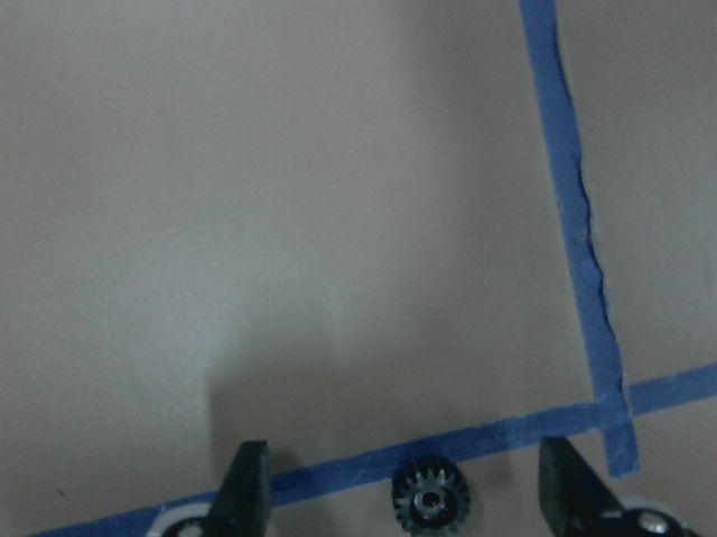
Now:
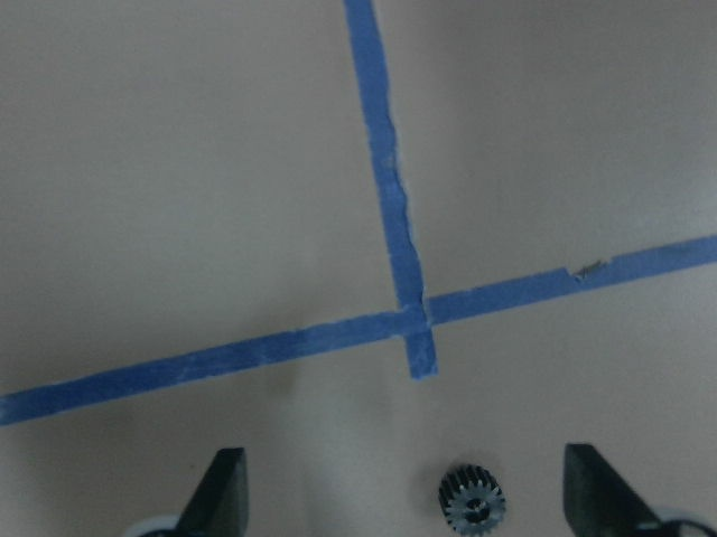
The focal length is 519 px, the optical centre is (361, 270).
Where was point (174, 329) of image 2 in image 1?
[348, 427]
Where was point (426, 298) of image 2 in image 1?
[625, 386]
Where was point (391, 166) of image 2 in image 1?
[586, 240]
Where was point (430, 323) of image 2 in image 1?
[631, 414]
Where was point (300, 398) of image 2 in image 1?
[485, 503]
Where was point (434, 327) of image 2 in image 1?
[635, 418]
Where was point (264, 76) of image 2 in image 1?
[449, 150]
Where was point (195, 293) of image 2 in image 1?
[372, 386]
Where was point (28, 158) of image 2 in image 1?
[200, 246]
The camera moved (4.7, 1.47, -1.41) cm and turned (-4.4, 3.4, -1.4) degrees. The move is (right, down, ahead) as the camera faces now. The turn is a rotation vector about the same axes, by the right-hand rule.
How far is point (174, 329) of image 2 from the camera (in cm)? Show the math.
Match in image 1: (348, 427)
Lens distortion: small
Without the rotation = (348, 427) rotated by (4.4, -3.4, 1.4) degrees = (314, 384)
Shift in x = 314 − 174 = 140 px
Pixels from centre = 314 − 361 = -47 px
Depth = (focal length × move right − pixels from centre × move ahead) ÷ shift = (519 × 4.7 − (-47) × (-1.41)) ÷ 140 = (2439.3 − 66.27) ÷ 140 = 2373.03 ÷ 140 = 17.0 cm
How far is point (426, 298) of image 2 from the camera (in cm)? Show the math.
Match in image 1: (625, 386)
Lens distortion: small
Without the rotation = (625, 386) rotated by (4.4, -3.4, 1.4) degrees = (582, 348)
Shift in x = 582 − 426 = 156 px
Pixels from centre = 582 − 361 = 221 px
Depth = (focal length × move right − pixels from centre × move ahead) ÷ shift = (519 × 4.7 − 221 × (-1.41)) ÷ 156 = (2439.3 − (-311.61)) ÷ 156 = 2750.91 ÷ 156 = 17.6 cm
